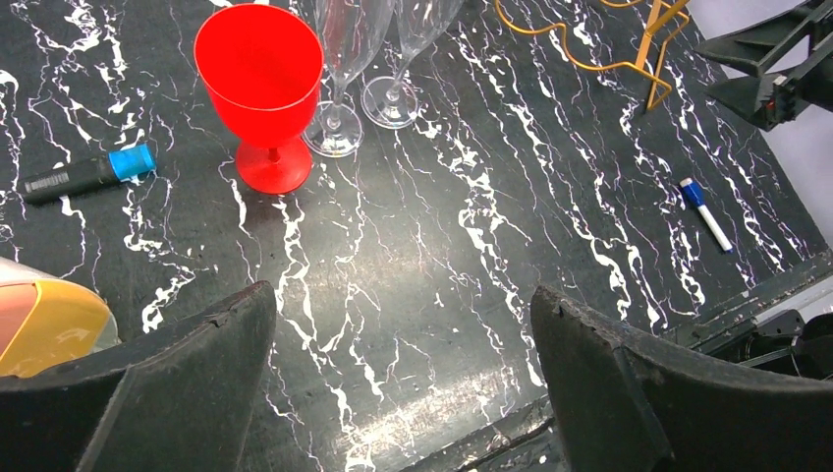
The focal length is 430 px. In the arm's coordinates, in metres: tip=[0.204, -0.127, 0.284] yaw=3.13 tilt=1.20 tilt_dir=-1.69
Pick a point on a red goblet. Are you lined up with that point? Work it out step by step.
Red goblet: at (260, 79)
Going straight down, the gripper lands at: (329, 342)
Gap right in the picture ≈ -0.076 m
Gap up in the picture ≈ 0.199 m
Picture right, in the arm's axes = (cos(yaw), sin(yaw)) = (cos(3.13), sin(3.13)) = (-1.000, 0.012)
Picture up, in the arm's axes = (-sin(yaw), cos(yaw)) = (-0.012, -1.000)
Move = gap right × picture right + gap up × picture up = -0.076 × (-1.000, 0.012) + 0.199 × (-0.012, -1.000) = (0.074, -0.200) m
Target = tip + move = (0.204, -0.127) + (0.074, -0.200) = (0.278, -0.327) m
Length of the move = √(0.074² + (-0.200)²) = 0.213 m
Lined up (within 0.02 m)? 0.213 ≥ 0.02, so no
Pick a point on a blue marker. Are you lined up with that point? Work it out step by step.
Blue marker: at (89, 172)
Going straight down, the gripper lands at: (329, 342)
Gap right in the picture ≈ -0.222 m
Gap up in the picture ≈ 0.142 m
Picture right, in the arm's axes = (cos(yaw), sin(yaw)) = (cos(3.13), sin(3.13)) = (-1.000, 0.012)
Picture up, in the arm's axes = (-sin(yaw), cos(yaw)) = (-0.012, -1.000)
Move = gap right × picture right + gap up × picture up = -0.222 × (-1.000, 0.012) + 0.142 × (-0.012, -1.000) = (0.220, -0.145) m
Target = tip + move = (0.204, -0.127) + (0.220, -0.145) = (0.424, -0.272) m
Length of the move = √(0.220² + (-0.145)²) = 0.263 m
Lined up (within 0.02 m)? 0.263 ≥ 0.02, so no
